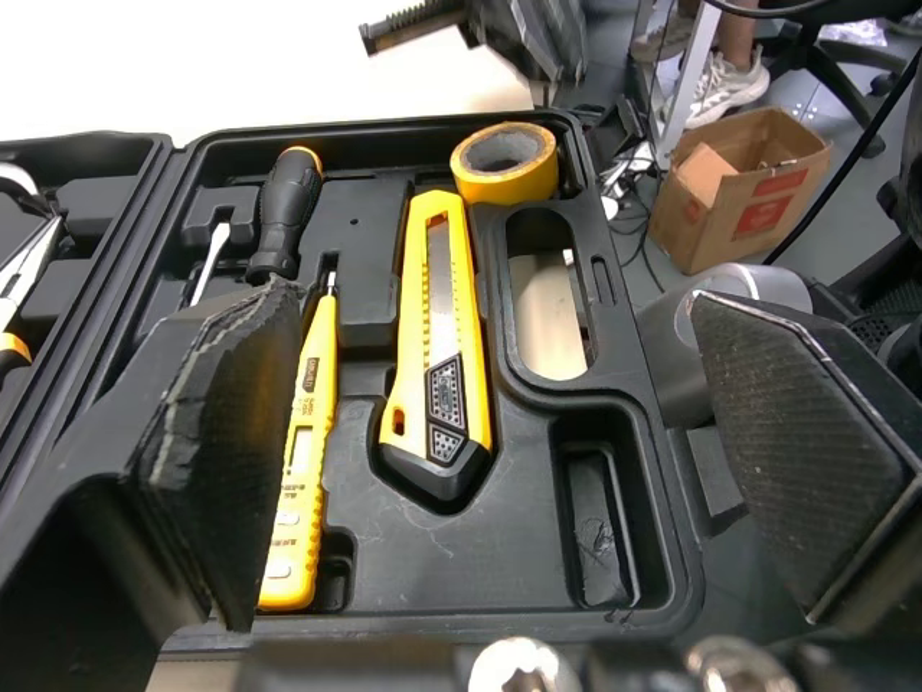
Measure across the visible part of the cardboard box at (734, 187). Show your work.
Physical size ≈ 47.0 cm
Endpoints: (680, 269), (785, 112)
Size in the image = √((785 - 680)² + (269 - 112)²) = 189 px
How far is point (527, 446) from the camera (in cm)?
17.0
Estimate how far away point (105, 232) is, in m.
0.22
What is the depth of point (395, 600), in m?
0.14
